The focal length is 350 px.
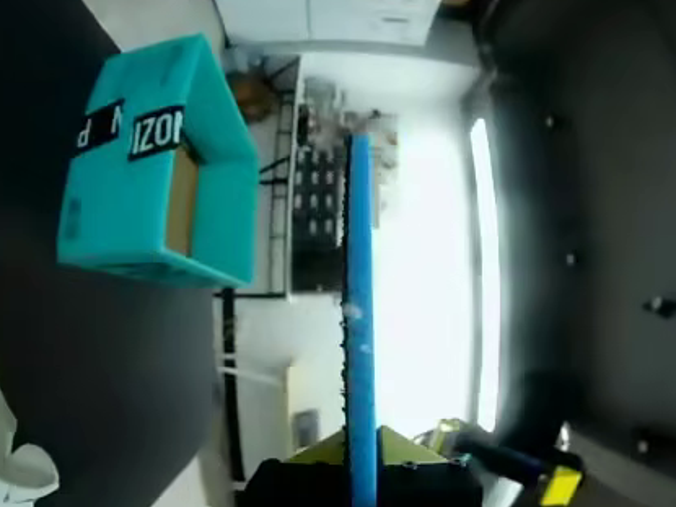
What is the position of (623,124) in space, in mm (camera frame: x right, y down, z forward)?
(2142, -1103, 1848)

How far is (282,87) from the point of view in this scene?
3.294 m

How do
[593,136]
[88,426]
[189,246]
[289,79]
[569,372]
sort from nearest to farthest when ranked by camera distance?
[88,426]
[189,246]
[593,136]
[569,372]
[289,79]

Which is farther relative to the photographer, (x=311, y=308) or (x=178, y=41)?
(x=311, y=308)

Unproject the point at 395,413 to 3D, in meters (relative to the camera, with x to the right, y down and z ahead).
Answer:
(0.518, 1.480, 2.925)

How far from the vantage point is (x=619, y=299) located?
1.993 m

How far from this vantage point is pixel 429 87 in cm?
336.0

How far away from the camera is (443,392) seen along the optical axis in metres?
2.975

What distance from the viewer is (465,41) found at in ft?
9.789

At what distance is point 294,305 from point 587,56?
354.8 centimetres

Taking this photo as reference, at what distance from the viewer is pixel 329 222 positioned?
283.4 cm

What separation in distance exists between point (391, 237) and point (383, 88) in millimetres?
1674

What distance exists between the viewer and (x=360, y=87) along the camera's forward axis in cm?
341.7

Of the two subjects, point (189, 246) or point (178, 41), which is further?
point (189, 246)

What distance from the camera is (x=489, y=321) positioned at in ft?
9.271

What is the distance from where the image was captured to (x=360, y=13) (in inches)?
97.18

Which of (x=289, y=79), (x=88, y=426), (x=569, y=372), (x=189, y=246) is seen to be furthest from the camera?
(x=289, y=79)

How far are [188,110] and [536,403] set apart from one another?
3.397m

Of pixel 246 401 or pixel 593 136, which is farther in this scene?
pixel 246 401

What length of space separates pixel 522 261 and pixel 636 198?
126.1 cm

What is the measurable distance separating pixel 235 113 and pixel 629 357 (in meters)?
2.821

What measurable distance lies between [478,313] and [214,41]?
350.1 centimetres

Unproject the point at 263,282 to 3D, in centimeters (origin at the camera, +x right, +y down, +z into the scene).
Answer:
(-69.9, 26.2, 314.7)
